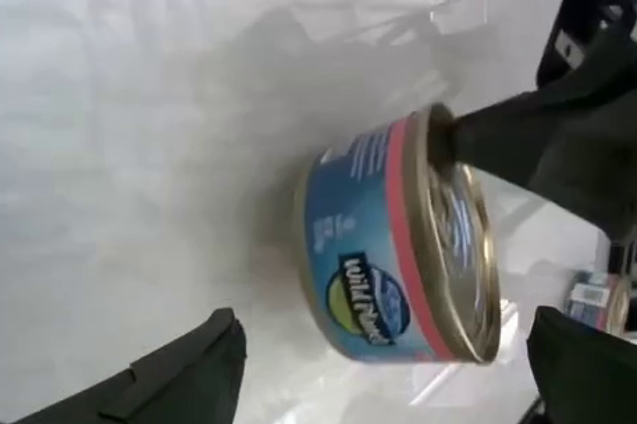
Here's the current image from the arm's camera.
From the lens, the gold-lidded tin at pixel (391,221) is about 12.4cm away.
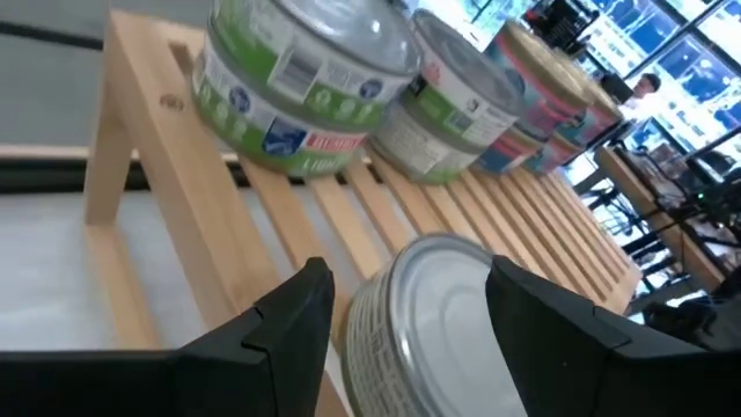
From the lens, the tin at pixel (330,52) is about 12.6cm away.
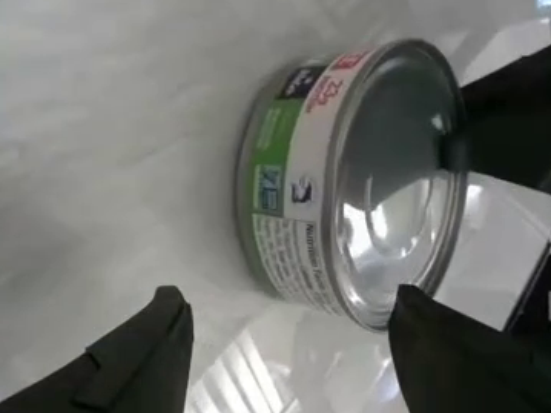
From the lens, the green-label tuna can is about 13.2cm away.
